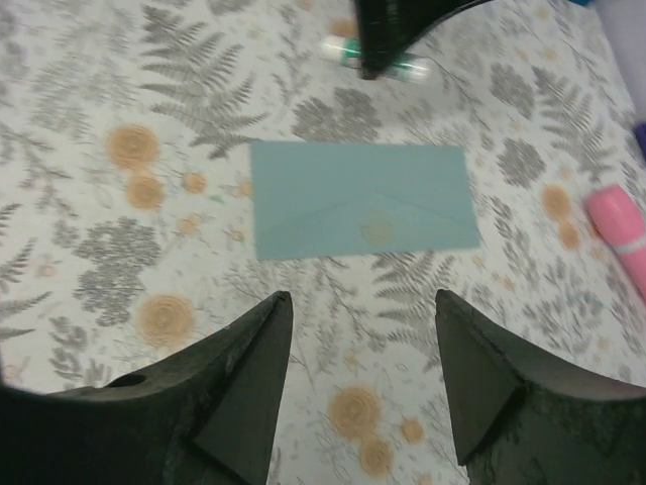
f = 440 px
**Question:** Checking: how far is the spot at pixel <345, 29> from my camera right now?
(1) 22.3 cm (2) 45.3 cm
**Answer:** (2)

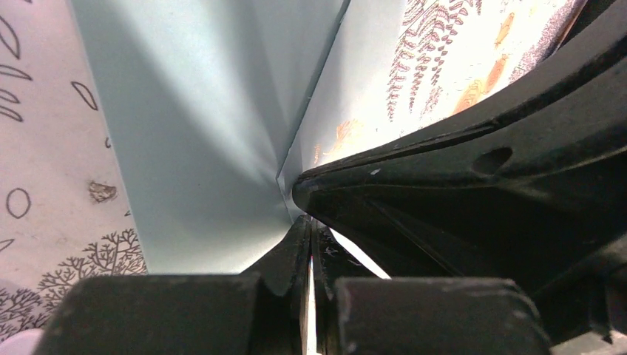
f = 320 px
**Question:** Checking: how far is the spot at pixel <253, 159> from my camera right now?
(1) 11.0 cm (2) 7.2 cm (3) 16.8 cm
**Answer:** (1)

